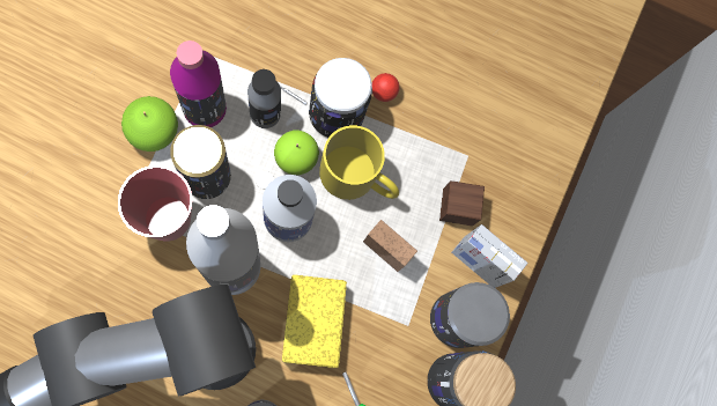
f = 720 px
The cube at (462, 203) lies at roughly 95 cm from the camera.
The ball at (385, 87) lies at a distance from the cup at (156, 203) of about 35 cm.
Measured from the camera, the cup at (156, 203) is 95 cm away.
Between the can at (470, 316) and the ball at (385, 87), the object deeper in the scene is the ball.
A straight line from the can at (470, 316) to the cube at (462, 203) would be 16 cm long.
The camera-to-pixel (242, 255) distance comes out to 74 cm.
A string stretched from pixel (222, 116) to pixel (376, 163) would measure 22 cm.
